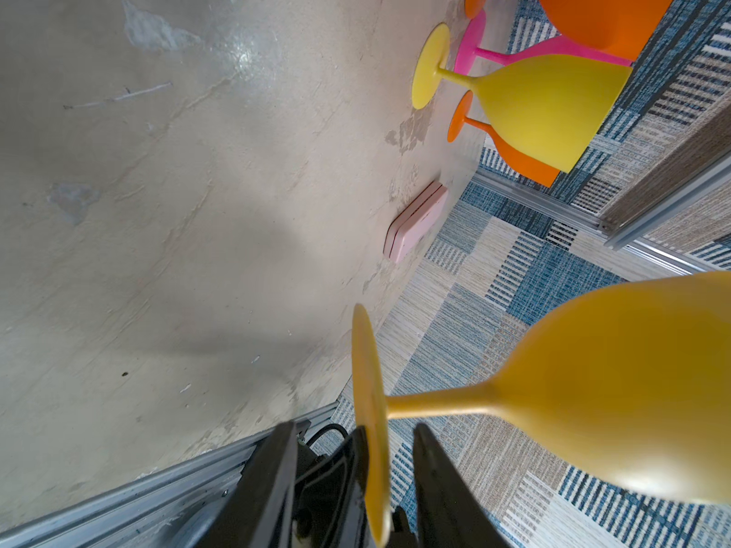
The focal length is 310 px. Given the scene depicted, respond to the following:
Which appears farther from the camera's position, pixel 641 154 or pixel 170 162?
pixel 641 154

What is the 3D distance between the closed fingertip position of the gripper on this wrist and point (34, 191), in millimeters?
144

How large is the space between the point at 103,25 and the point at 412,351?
32.22 inches

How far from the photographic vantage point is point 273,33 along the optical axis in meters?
0.16

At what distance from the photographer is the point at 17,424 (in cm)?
14.5

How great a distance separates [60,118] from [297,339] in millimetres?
304

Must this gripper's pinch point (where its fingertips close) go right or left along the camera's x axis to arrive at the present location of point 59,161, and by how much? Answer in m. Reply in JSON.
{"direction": "left", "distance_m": 0.113}

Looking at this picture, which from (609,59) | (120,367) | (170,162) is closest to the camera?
(170,162)

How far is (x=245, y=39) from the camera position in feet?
0.48

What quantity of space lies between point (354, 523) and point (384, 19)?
29.4 centimetres

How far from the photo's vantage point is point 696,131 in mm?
517

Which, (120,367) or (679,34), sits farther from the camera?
(679,34)

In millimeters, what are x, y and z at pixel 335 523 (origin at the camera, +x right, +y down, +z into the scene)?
(-14, 102, 136)

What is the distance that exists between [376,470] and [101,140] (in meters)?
0.17

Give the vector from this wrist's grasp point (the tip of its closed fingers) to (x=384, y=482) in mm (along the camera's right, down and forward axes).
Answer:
(10, 25, 21)

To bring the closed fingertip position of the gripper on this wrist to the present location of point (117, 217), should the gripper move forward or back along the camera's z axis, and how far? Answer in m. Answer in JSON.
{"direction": "forward", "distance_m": 0.042}

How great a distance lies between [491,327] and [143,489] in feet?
2.49

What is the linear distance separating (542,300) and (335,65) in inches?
30.99

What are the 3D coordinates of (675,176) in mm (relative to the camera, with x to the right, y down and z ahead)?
(589, -174, 600)

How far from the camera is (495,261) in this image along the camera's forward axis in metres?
0.85

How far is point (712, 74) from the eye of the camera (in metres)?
0.45

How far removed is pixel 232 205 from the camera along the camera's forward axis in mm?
191

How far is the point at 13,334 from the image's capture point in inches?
4.97

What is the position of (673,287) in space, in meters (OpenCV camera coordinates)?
(0.128, 0.005, 0.132)

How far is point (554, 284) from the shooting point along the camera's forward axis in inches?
31.84

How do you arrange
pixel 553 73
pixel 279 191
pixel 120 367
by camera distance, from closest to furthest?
pixel 120 367, pixel 279 191, pixel 553 73

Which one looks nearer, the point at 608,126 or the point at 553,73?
the point at 553,73
